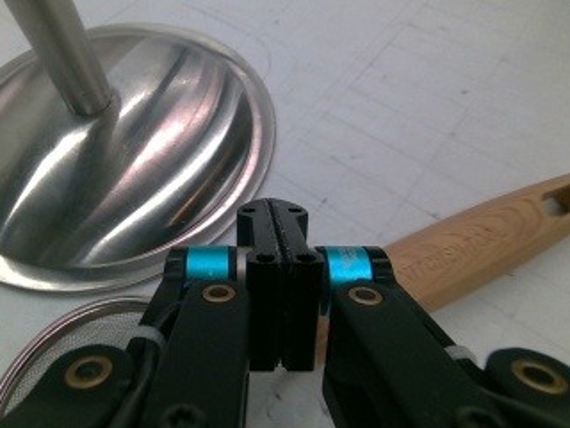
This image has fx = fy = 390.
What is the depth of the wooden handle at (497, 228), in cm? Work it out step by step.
True span ≈ 2.2 cm
Opposite edges: (485, 203), (516, 266)
Apparent span = √((516 - 485)² + (266 - 203)²) = 70 px
Depth = focal length · true span / apparent span = 390 · 2.2 / 70 = 12.3 cm
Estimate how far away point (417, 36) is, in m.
0.19
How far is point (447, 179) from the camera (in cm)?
15.1
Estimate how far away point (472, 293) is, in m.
0.13
